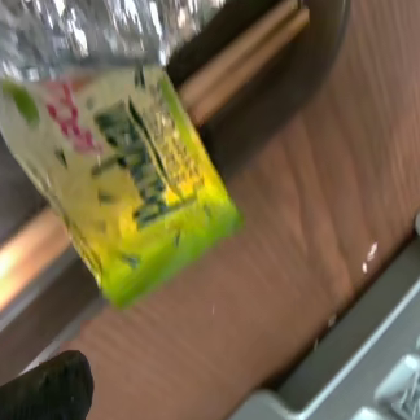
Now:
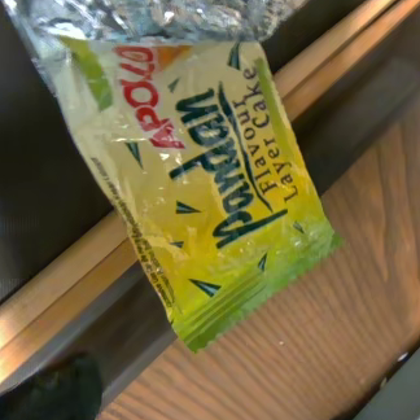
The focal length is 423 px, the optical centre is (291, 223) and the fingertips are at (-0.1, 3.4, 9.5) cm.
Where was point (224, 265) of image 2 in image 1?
[144, 242]
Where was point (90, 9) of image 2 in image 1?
[17, 48]
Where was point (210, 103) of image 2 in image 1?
[123, 114]
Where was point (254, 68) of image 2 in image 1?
[158, 83]
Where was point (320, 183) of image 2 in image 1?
[226, 173]
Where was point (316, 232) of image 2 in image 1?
[223, 213]
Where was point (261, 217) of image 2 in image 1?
[173, 202]
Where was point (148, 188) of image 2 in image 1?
[74, 185]
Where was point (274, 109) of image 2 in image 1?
[178, 115]
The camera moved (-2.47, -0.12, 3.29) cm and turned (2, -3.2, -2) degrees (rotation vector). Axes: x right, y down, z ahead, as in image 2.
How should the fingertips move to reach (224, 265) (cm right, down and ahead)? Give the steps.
In image 1: (144, 242)
Lens distortion: small
Without the rotation = (144, 242) rotated by (-2, 3.2, 2) degrees = (169, 252)
Parallax in x = 169 − 224 = -55 px
Pixels from centre = 169 − 291 = -122 px
Depth = (focal length × move right − pixels from centre × move ahead) ÷ parallax = (423 × (-2.47) − (-122) × 3.29) ÷ (-55) = (-1044.81 − (-401.38)) ÷ (-55) = -643.43 ÷ (-55) = 11.7 cm
Right of the camera = (x − centre x) × depth ÷ focal length = (224 − 291) × 11.7 ÷ 423 = -1.9 cm
Down from the camera = (y − centre y) × depth ÷ focal length = (265 − 223) × 11.7 ÷ 423 = 1.2 cm
From the fingertips = (right, down, depth) − fingertips = (-1.9, 1.2, 11.7) − (-0.1, 3.4, 9.5) = (-1.8, -2.2, 2.2) cm
Is that point where the fingertips would close? no
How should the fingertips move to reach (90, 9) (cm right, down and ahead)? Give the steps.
In image 1: (17, 48)
Lens distortion: small
Without the rotation = (17, 48) rotated by (-2, 3.2, 2) degrees = (58, 62)
Parallax in y = 62 − 9 = 53 px
Pixels from centre = 62 − 223 = -161 px
Depth = (focal length × move down − pixels from centre × move ahead) ÷ parallax = (423 × (-0.12) − (-161) × 3.29) ÷ 53 = (-50.76 − (-529.69)) ÷ 53 = 478.93 ÷ 53 = 9.0 cm
Right of the camera = (x − centre x) × depth ÷ focal length = (90 − 291) × 9.0 ÷ 423 = -4.3 cm
Down from the camera = (y − centre y) × depth ÷ focal length = (9 − 223) × 9.0 ÷ 423 = -4.6 cm
From the fingertips = (right, down, depth) − fingertips = (-4.3, -4.6, 9.0) − (-0.1, 3.4, 9.5) = (-4.2, -8.0, -0.5) cm
Is that point where the fingertips would close? no
